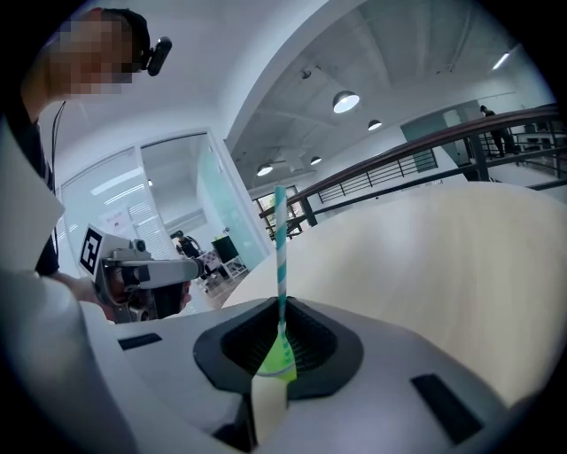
Behind the point at x=330, y=185, at a greater camera distance, sits the point at x=252, y=238, by 85 cm.
The real-world distance between the point at x=244, y=270 and the point at x=252, y=238 is approximately 146 cm.
For the point at x=382, y=159 versus the point at x=213, y=145, the deeper object is the point at x=213, y=145.
